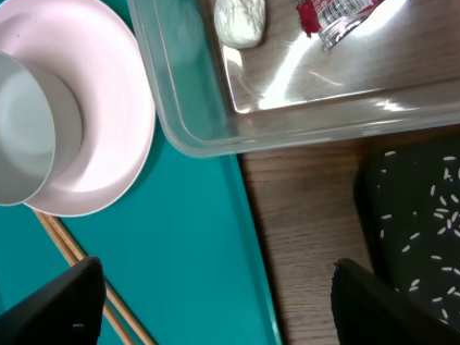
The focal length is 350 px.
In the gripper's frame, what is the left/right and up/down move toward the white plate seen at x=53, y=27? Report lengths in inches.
Left 5.5 in; up 1.6 in.
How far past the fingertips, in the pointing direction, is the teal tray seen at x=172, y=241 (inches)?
Around 6.5 in.
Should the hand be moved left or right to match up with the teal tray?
Left.
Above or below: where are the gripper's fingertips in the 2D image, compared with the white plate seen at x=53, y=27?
Below.
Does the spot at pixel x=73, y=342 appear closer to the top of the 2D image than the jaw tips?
No.
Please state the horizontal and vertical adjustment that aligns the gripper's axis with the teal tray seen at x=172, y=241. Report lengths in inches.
Left 1.5 in; down 4.9 in.
